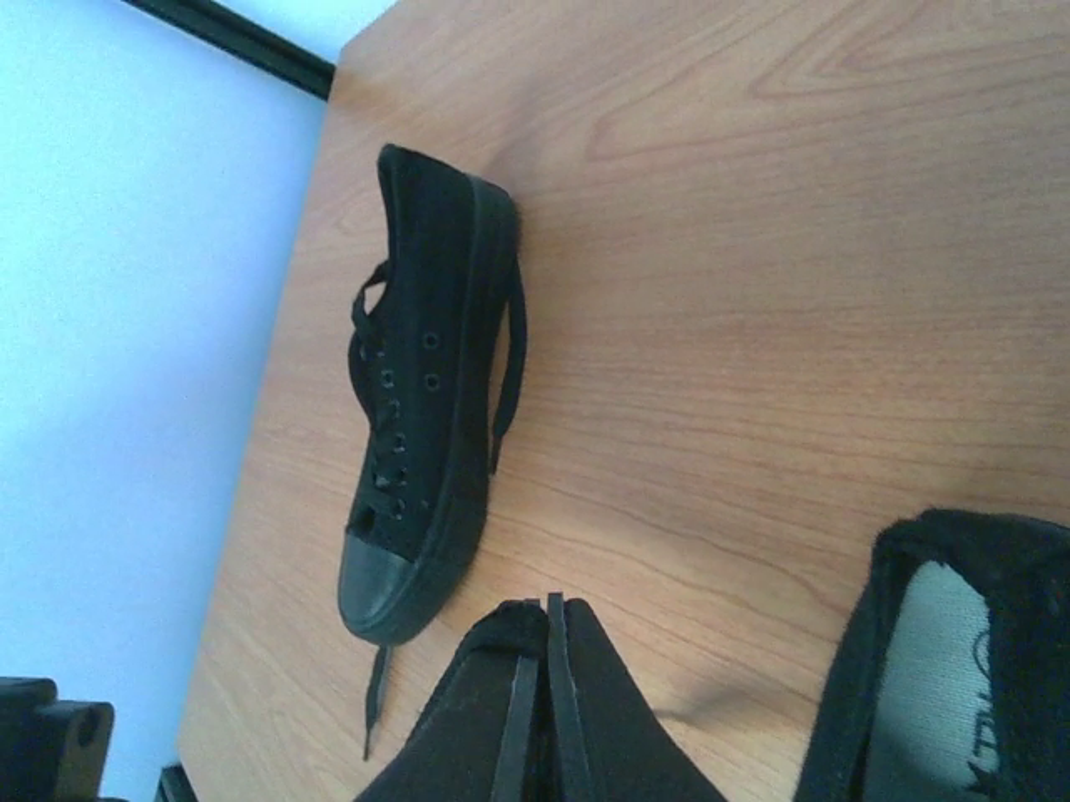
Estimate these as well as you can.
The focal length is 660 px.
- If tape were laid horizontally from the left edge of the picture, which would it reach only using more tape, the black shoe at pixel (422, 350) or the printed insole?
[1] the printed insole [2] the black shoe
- [1]
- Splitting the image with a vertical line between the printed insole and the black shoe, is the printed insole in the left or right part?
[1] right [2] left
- [1]
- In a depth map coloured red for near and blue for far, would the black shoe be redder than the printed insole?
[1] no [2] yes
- [1]
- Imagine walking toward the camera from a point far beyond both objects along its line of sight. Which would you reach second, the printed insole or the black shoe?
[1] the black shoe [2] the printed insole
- [2]
